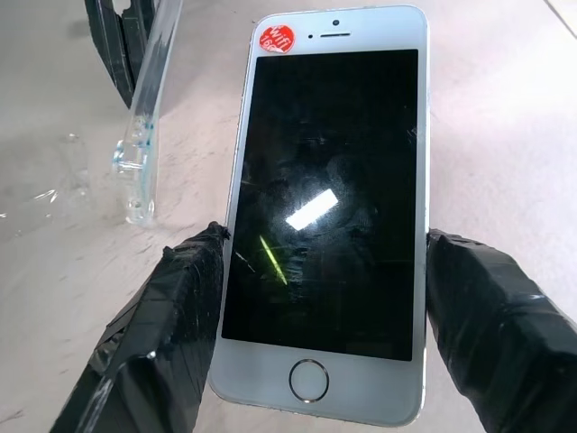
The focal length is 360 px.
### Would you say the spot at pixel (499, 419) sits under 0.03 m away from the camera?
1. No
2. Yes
1

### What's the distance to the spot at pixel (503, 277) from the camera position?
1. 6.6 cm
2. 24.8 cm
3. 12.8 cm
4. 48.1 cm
1

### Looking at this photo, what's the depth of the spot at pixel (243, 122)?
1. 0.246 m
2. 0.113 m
2

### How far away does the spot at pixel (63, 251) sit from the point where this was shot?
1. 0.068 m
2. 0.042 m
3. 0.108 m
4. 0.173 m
4

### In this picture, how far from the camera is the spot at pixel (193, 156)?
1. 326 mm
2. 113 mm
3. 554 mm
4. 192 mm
4

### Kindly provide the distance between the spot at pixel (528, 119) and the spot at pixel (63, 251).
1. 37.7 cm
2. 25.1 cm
2

